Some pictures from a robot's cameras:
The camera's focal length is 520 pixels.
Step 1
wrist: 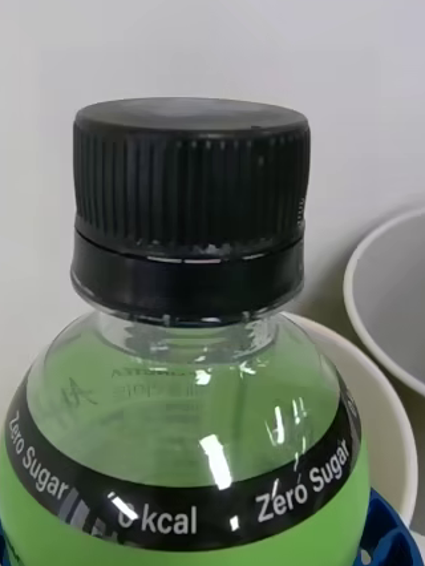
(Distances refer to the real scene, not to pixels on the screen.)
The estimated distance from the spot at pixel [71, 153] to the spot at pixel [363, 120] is 20.3 cm.
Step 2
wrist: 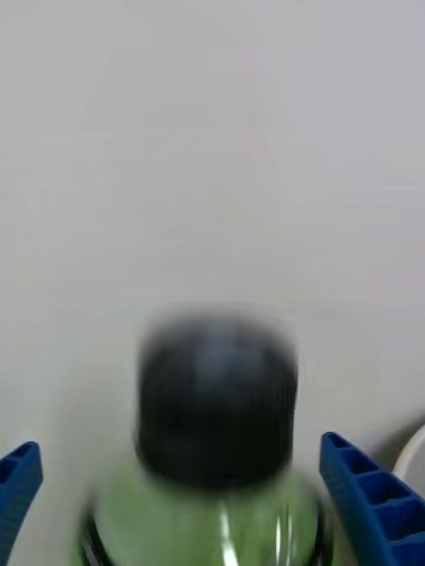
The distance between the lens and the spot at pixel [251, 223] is 20.0 cm.
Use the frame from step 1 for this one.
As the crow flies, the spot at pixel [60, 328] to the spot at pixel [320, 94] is 22.1 cm.
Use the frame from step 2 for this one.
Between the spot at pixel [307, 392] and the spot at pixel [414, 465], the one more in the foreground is the spot at pixel [307, 392].
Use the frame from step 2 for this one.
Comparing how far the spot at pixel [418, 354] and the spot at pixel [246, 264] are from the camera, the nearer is the spot at pixel [246, 264].
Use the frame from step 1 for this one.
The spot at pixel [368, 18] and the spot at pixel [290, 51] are 5.8 cm apart.
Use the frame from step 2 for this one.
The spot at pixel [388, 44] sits 19.7 cm from the camera.
